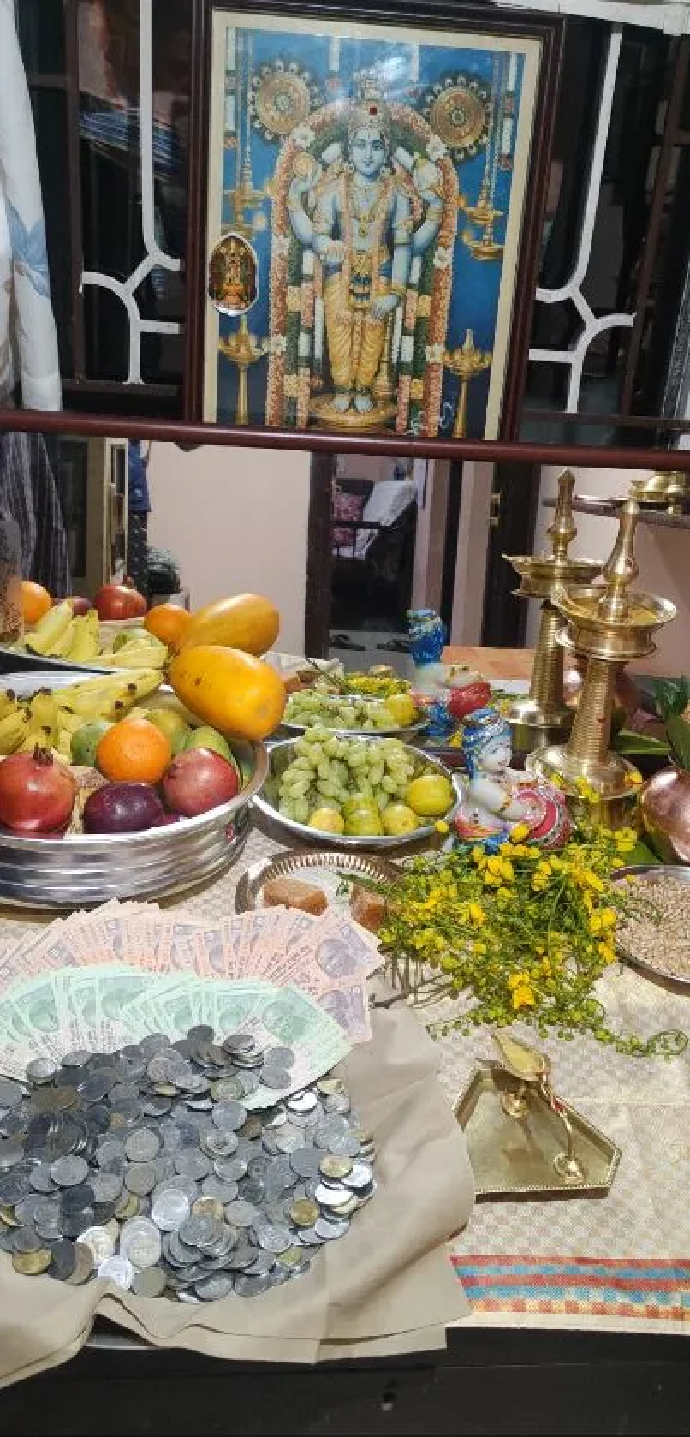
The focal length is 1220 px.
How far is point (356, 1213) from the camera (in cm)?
92.5
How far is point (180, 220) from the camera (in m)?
1.34
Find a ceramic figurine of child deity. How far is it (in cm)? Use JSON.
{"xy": [504, 790], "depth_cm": 122.3}
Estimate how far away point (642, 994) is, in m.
1.16
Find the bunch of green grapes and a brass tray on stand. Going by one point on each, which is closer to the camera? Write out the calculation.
Bunch of green grapes: pixel (343, 773), depth ≈ 137.6 cm
Brass tray on stand: pixel (529, 1139), depth ≈ 99.1 cm
Comparison: 99.1 < 137.6
Answer: brass tray on stand
